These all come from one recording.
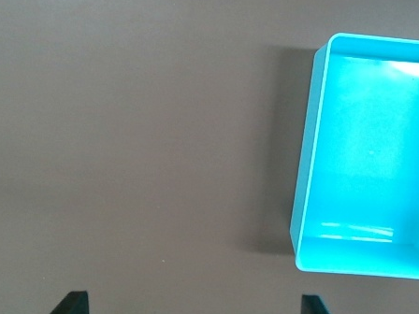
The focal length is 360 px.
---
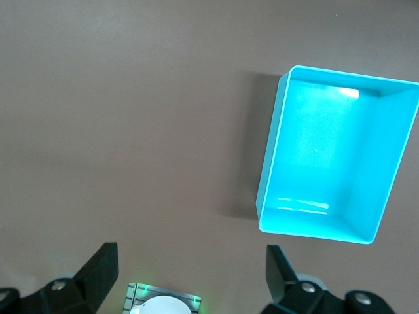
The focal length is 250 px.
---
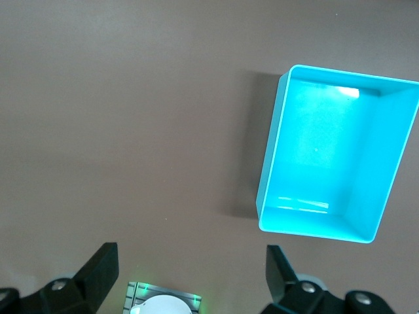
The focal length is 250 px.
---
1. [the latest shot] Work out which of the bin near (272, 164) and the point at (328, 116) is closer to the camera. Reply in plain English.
That's the bin near (272, 164).
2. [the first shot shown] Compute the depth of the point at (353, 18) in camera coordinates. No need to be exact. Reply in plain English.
I'd estimate 0.53 metres.
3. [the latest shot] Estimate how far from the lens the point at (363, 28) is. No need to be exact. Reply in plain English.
The camera is 0.51 metres from the point at (363, 28).
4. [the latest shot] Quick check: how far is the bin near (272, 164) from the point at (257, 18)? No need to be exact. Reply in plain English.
Approximately 0.30 metres.
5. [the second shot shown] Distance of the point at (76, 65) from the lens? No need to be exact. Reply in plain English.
Depth: 0.53 metres.
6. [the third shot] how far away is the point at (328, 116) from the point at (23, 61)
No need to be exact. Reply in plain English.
approx 0.66 metres
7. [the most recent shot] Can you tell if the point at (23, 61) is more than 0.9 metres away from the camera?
No.
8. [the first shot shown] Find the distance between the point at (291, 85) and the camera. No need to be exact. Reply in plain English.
I'd say 0.55 metres.
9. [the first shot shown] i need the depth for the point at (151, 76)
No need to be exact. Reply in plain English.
0.55 metres from the camera.
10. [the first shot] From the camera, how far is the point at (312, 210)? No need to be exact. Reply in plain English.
Roughly 0.58 metres.
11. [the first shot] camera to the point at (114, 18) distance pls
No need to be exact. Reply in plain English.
Depth: 0.54 metres.
